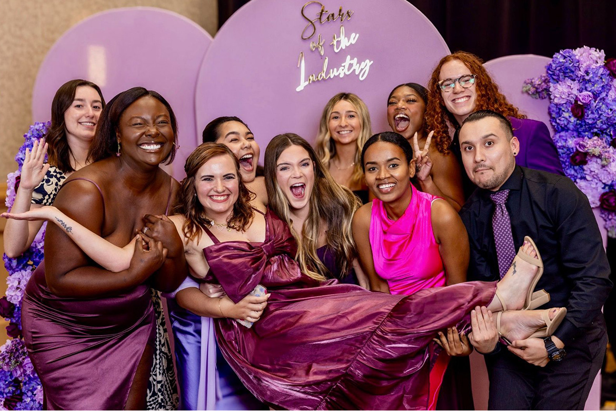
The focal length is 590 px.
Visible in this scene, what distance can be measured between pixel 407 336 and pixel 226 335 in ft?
2.85

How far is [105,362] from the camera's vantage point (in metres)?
2.66

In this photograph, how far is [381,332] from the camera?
2588 mm

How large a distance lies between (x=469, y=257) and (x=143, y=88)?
5.72 ft

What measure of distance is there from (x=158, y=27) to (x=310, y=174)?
169cm

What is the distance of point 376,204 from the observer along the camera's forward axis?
3055 mm

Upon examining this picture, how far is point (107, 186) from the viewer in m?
2.60

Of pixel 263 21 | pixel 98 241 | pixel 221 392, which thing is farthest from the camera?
pixel 263 21

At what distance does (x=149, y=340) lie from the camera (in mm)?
2811

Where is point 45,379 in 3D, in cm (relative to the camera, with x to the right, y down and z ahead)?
(-118, 78, 264)

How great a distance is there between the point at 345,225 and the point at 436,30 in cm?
145

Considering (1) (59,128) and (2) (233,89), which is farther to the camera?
(2) (233,89)

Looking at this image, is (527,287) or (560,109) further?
(560,109)

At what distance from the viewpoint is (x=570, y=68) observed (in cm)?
334

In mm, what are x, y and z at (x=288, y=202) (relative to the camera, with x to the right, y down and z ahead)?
(-103, -16, 3156)

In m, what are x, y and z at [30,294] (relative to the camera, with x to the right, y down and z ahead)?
(-1.29, 0.41, 2.74)

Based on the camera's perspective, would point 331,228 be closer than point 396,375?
No

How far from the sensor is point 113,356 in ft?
8.80

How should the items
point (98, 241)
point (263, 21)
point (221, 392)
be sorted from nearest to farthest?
point (98, 241) → point (221, 392) → point (263, 21)

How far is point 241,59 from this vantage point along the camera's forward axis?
13.0 ft

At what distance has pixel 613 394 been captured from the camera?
375 cm

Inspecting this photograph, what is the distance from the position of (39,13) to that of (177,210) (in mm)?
2520

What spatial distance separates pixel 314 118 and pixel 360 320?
5.72ft
